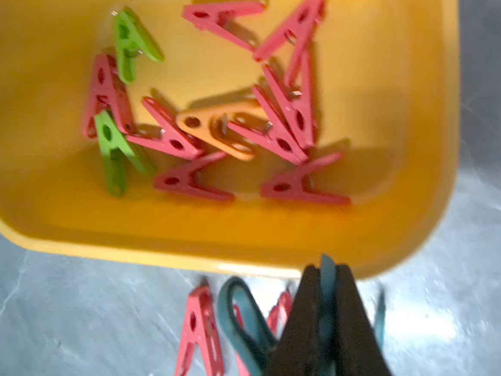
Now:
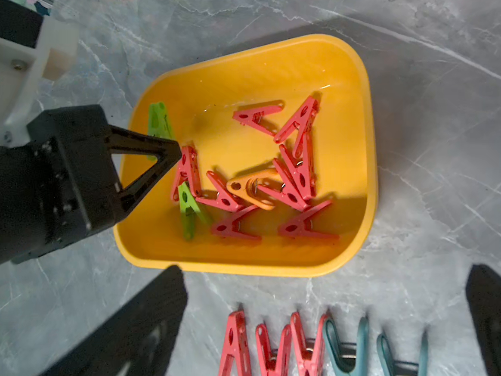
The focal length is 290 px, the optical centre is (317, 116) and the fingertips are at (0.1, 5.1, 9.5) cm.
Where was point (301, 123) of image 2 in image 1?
[299, 34]
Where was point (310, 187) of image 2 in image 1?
[312, 131]
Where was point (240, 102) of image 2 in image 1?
out of view
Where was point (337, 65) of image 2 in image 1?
out of view
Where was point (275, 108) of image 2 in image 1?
[254, 6]
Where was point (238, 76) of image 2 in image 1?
out of view
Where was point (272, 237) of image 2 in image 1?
[250, 196]
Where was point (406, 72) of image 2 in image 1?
out of view
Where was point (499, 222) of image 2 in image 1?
out of view
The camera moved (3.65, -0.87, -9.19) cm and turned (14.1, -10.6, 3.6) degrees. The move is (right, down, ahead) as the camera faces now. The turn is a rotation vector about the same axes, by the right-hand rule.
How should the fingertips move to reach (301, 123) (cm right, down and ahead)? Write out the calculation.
Same point in image 1: (299, 34)
Lens distortion: small
With the camera's turn undone = (299, 34) rotated by (-14.1, 10.6, -3.6) degrees = (350, 107)
Disparity in x = 350 - 301 = 49 px
Pixels from centre = 350 - 317 = 33 px
Depth = (focal length * move right - pixels from centre * move ahead) / disparity = (290 * 3.65 - 33 * (-9.19)) / 49 = (1058.5 - (-303.27)) / 49 = 1361.77 / 49 = 27.8 cm
Right of the camera = (x - centre x) * depth / focal length = (301 - 317) * 27.8 / 290 = -1.5 cm
Down from the camera = (y - centre y) * depth / focal length = (123 - 116) * 27.8 / 290 = 0.7 cm
Offset = (right, down, depth) - fingertips = (-1.5, 0.7, 27.8) - (0.1, 5.1, 9.5) = (-1.6, -4.4, 18.3) cm
Between the fingers? no
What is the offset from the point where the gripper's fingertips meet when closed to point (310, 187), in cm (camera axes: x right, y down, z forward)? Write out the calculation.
Same point in image 1: (312, 131)
Lens distortion: small
With the camera's turn undone = (312, 131) rotated by (-14.1, 10.6, -3.6) degrees = (371, 204)
Disparity in x = 371 - 310 = 61 px
Pixels from centre = 371 - 317 = 54 px
Depth = (focal length * move right - pixels from centre * move ahead) / disparity = (290 * 3.65 - 54 * (-9.19)) / 61 = (1058.5 - (-496.26)) / 61 = 1554.76 / 61 = 25.5 cm
Right of the camera ~ -0.6 cm
Down from the camera ~ 5.8 cm
Offset = (right, down, depth) - fingertips = (-0.6, 5.8, 25.5) - (0.1, 5.1, 9.5) = (-0.7, 0.7, 16.0) cm
Between the fingers? no
